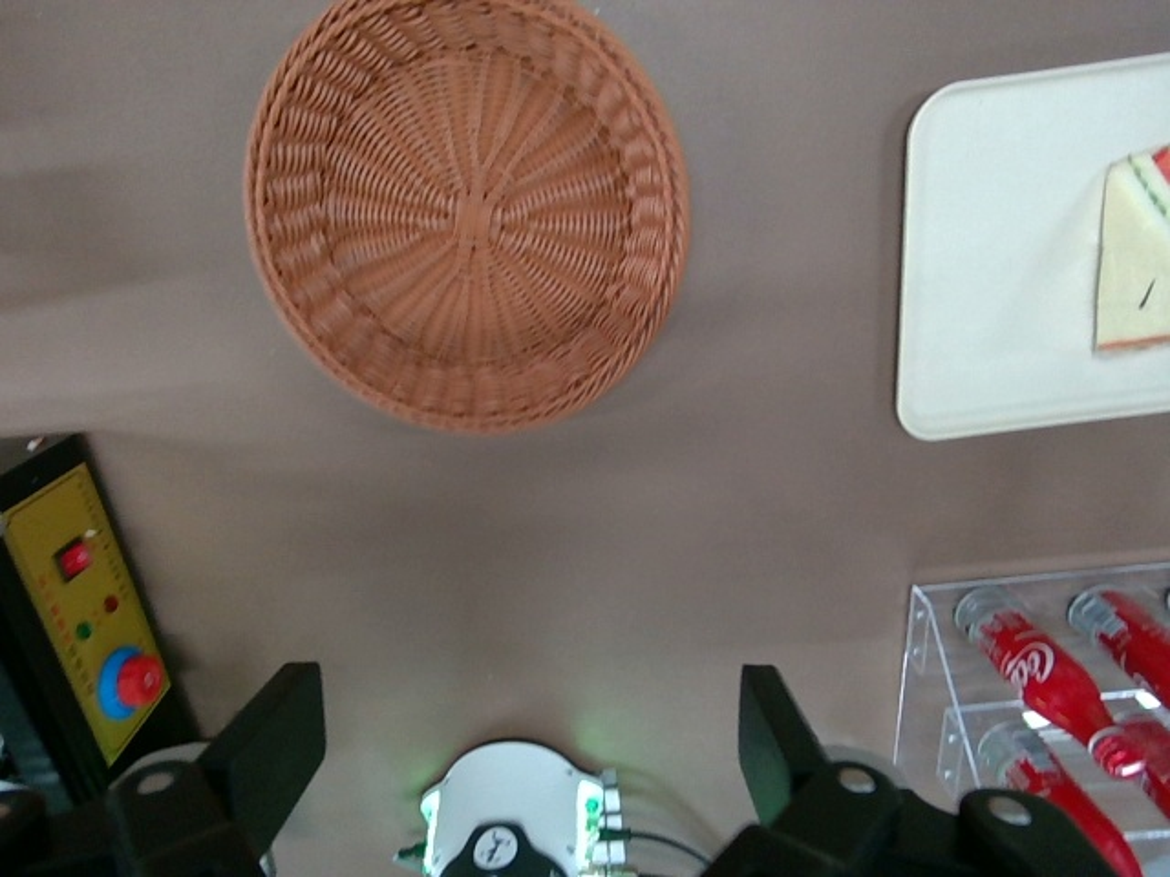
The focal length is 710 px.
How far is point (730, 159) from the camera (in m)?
0.51
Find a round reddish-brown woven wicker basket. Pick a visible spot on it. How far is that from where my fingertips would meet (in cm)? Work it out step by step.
Where the fingertips would meet: at (537, 675), depth ≈ 16.3 cm
Round reddish-brown woven wicker basket: at (468, 214), depth ≈ 50.5 cm
Forward = object depth − fingertip depth = 50.5 − 16.3 = 34.2 cm
Right of the fingertips ≈ -7.4 cm
Down from the fingertips ≈ -21.9 cm
Total distance = √(forward² + right² + down²) = √(34.2² + (-7.4)² + (-21.9)²) = 41.3 cm
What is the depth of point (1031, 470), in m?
0.61
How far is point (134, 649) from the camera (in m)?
0.61
